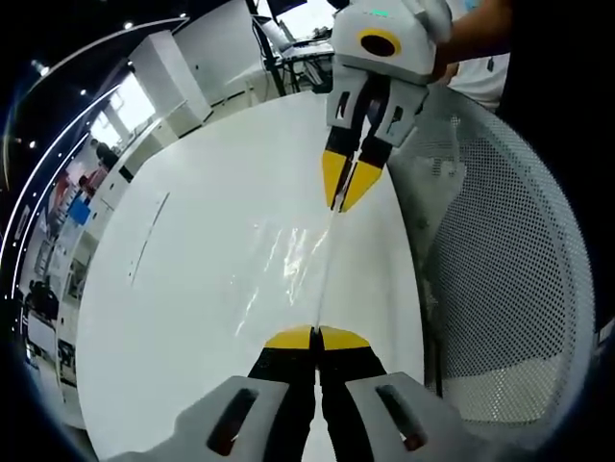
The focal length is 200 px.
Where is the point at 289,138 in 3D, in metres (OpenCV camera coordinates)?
(-0.055, -0.228, 0.453)

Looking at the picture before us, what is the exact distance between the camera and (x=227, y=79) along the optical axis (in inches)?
131.70

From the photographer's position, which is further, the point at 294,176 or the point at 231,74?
the point at 231,74

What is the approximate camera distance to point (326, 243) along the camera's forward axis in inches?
10.80

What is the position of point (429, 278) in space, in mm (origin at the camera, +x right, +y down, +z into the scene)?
(145, 58, 219)

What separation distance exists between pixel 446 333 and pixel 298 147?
16.84 inches

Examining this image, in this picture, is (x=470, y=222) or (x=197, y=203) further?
(x=197, y=203)

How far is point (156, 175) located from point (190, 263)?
2.016ft

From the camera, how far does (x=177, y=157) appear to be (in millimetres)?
656

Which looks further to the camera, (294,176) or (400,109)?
(294,176)

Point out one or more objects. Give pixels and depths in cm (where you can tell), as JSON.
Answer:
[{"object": "clear plastic zip bag", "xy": [288, 261]}, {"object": "white table", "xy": [193, 289], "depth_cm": 28.9}]

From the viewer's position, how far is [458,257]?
182 mm

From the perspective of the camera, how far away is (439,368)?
0.154 metres

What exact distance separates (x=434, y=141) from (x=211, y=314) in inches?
15.92

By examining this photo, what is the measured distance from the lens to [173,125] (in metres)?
2.927

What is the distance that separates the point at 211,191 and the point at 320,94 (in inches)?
19.37

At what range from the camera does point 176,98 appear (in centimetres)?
265.3

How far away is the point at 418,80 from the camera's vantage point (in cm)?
10.5
